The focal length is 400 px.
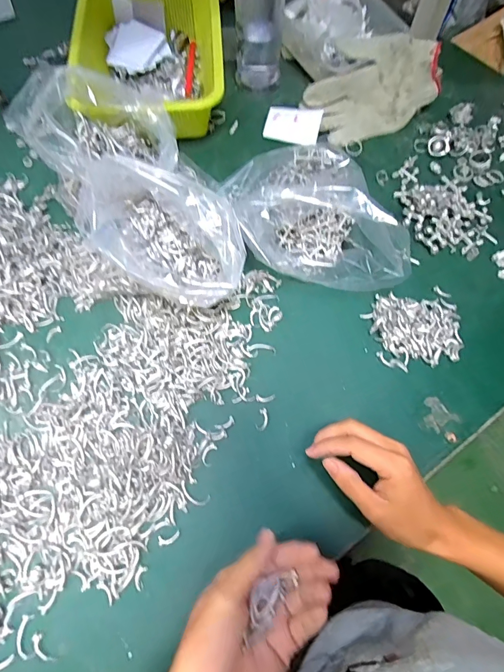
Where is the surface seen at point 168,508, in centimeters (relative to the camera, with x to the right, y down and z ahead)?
(-7.6, 15.7, 36.7)

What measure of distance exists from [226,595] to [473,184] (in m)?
0.54

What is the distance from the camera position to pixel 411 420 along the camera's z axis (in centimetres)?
40.3

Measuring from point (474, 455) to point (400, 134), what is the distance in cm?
88.6

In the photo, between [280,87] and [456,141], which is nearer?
[456,141]

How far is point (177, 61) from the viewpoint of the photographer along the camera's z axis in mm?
599

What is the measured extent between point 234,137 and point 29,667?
0.61 metres

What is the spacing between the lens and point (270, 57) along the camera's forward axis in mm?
559

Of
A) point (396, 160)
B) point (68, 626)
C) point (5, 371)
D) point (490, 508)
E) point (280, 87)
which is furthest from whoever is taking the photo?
point (490, 508)

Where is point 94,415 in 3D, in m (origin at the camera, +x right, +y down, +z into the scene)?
(-0.155, 0.078, 0.397)

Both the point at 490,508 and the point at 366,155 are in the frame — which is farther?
the point at 490,508

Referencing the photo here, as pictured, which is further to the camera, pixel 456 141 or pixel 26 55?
pixel 26 55

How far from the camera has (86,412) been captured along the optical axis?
0.40 meters

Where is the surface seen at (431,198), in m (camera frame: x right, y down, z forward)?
(0.217, -0.167, 0.489)

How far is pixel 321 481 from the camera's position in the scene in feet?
1.25

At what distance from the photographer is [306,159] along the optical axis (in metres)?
0.50

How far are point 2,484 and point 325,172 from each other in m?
0.49

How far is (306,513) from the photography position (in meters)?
0.38

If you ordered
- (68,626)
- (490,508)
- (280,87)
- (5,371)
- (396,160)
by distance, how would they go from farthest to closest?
(490,508) > (280,87) > (396,160) > (5,371) > (68,626)

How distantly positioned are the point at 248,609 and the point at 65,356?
0.988 feet

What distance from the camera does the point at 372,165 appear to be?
0.55 metres

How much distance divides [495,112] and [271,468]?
0.59m

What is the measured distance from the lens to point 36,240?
47.0cm
